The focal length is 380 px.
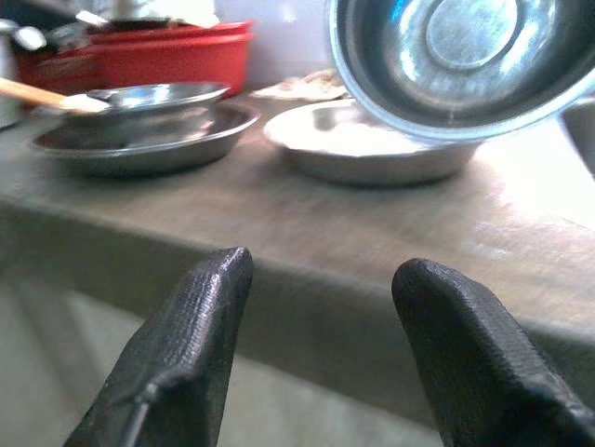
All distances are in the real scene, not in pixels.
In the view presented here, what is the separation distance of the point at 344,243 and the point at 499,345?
124 millimetres

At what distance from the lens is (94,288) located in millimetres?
265

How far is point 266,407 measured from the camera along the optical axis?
0.275 m

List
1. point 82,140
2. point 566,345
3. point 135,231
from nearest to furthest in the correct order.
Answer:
point 566,345 < point 135,231 < point 82,140

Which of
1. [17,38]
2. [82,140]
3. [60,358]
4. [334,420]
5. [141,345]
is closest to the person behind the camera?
[141,345]

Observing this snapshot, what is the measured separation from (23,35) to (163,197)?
481 millimetres

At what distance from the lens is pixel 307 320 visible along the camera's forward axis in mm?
178

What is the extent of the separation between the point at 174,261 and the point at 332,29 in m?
0.153

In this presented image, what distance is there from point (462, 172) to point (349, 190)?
0.084 metres

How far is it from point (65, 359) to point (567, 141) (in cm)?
52.0

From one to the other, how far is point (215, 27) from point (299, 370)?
0.508 m

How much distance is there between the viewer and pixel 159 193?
0.259 metres

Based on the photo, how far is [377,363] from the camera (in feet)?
0.556

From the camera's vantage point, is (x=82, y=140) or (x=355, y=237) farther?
(x=82, y=140)

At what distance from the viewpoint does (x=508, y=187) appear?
0.235 m

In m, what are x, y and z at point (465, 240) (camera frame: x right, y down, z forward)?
(0.080, 0.008, 0.180)

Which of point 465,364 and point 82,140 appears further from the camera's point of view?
point 82,140

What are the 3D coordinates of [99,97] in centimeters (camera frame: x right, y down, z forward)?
(-19.1, -12.1, 36.0)

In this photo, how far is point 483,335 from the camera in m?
0.063

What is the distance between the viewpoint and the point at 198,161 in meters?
0.296

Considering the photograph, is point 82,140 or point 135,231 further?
point 82,140

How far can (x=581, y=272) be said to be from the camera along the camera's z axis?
154 millimetres

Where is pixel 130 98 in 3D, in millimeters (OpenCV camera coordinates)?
(-168, -125, 375)
